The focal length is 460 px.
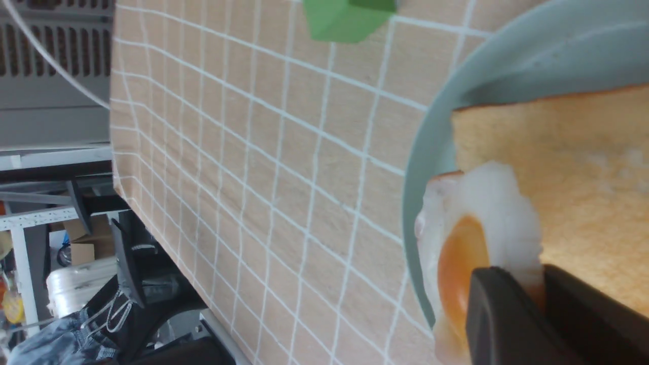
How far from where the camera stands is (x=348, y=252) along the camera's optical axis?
0.309 m

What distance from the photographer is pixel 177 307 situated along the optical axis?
1.582m

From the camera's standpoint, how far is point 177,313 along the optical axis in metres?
1.583

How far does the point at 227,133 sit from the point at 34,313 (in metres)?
2.175

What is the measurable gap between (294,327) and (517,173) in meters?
0.252

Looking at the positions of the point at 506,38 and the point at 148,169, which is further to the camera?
the point at 148,169

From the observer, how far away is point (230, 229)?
0.451m

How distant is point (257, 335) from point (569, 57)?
35.9 cm

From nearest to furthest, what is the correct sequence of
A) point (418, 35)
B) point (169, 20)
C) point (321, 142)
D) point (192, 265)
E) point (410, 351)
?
point (418, 35) < point (410, 351) < point (321, 142) < point (169, 20) < point (192, 265)

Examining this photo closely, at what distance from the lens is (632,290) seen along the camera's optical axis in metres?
0.158

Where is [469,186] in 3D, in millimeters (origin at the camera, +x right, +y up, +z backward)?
(41, 1, -139)

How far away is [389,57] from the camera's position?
25.8 centimetres

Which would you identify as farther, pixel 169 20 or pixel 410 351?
pixel 169 20

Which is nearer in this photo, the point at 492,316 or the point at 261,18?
the point at 492,316

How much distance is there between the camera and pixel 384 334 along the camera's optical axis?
0.958ft

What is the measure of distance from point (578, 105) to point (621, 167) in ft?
0.086

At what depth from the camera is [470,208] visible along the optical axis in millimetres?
136

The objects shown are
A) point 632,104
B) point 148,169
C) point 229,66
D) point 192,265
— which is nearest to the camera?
point 632,104

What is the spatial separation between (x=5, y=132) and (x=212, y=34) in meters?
0.526

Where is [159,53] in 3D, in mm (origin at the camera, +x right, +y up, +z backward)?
(-202, 159, -535)

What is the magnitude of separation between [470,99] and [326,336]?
0.701ft

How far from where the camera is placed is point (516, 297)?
95 mm

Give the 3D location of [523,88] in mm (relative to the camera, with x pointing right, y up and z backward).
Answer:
(80, 43, -195)
